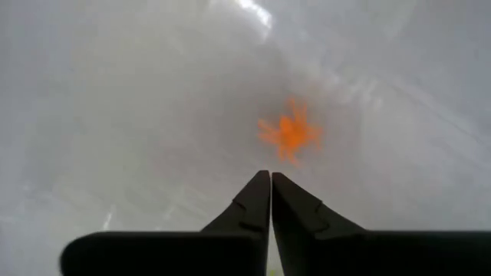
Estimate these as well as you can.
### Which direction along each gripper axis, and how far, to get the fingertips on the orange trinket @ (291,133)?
0.010m right, 0.015m up, 0.021m forward.

